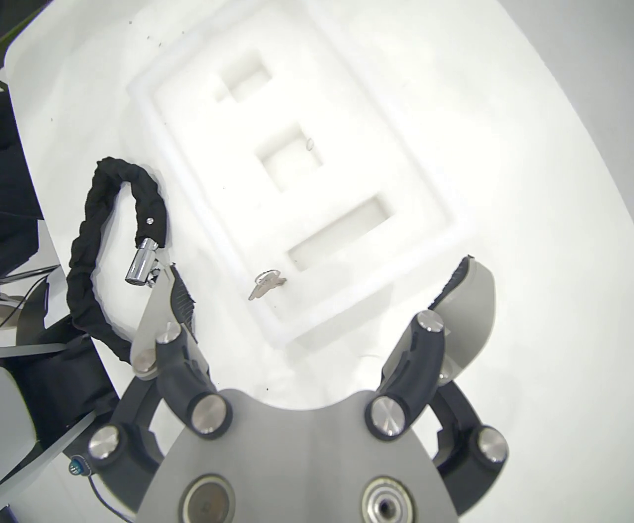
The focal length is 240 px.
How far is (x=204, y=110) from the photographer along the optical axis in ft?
0.732

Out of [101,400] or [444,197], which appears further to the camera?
[101,400]

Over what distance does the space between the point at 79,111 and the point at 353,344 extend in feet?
1.461

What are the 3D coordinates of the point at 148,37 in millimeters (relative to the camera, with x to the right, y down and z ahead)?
(-196, -265, 270)

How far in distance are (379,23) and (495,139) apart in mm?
165

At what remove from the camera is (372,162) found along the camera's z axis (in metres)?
0.207

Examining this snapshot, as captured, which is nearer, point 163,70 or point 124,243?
point 163,70

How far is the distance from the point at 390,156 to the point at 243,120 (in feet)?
0.456

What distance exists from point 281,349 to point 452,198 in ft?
0.726

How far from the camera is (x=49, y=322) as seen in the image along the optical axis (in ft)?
1.814

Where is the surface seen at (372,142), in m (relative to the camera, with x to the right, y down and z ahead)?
(0.058, -0.097, 0.207)

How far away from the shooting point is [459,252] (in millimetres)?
220

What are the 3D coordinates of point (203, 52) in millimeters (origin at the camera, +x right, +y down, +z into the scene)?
(-103, -198, 225)

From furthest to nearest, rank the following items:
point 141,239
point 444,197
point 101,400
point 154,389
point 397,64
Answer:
point 101,400 → point 141,239 → point 397,64 → point 444,197 → point 154,389

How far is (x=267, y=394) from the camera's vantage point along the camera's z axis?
0.253 m

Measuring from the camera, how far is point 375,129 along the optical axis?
207 mm

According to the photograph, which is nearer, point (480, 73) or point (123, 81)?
point (480, 73)

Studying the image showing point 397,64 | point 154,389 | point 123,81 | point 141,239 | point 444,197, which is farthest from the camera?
point 123,81

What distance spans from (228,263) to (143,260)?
0.095m

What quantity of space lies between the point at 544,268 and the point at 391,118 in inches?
8.06

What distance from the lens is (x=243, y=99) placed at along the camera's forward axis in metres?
0.221

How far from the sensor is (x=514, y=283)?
21.4 cm

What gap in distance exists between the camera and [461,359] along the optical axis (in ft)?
0.243
